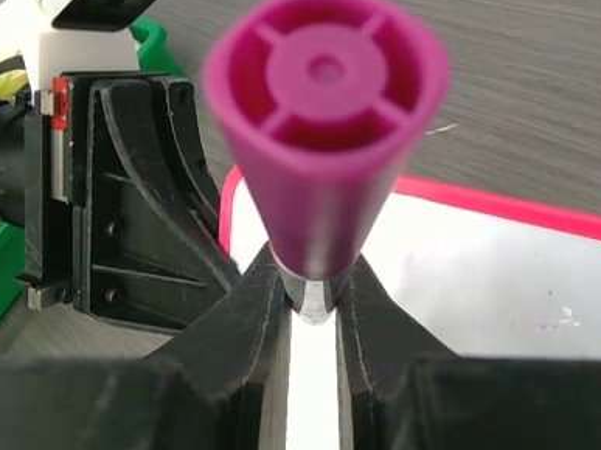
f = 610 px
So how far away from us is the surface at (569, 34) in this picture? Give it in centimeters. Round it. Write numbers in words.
forty centimetres
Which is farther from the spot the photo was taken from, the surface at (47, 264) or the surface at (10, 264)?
the surface at (10, 264)
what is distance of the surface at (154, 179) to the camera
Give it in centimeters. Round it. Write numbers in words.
twenty-four centimetres
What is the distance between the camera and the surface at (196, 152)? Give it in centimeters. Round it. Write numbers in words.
twenty-seven centimetres
